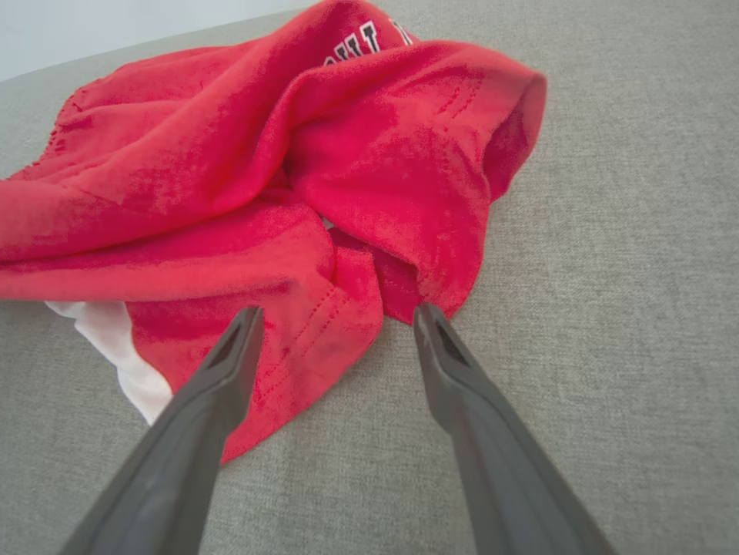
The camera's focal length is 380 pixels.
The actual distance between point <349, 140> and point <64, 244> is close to 0.132 metres.
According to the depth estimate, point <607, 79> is 0.193 metres from the camera.
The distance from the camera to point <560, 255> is 0.147 metres.
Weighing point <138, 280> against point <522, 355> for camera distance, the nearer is point <522, 355>.
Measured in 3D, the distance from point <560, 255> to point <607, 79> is 0.111 metres.
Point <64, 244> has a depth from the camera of 0.158 metres.
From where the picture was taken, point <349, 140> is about 0.146 metres away.
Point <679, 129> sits 0.167 metres from the camera.
